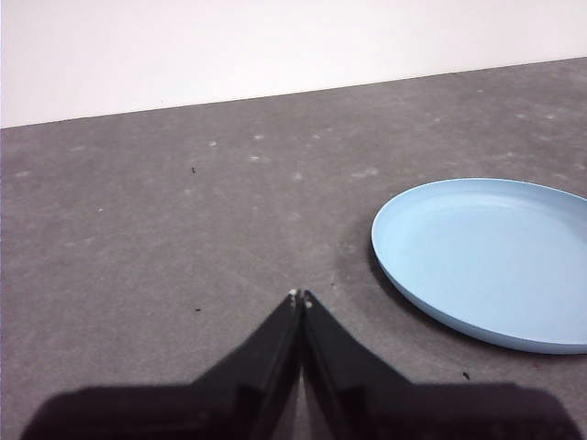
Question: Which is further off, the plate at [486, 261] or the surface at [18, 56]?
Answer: the surface at [18, 56]

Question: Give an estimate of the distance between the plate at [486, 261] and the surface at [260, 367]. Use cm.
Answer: 28.5 cm

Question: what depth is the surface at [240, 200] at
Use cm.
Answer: 43.9 cm

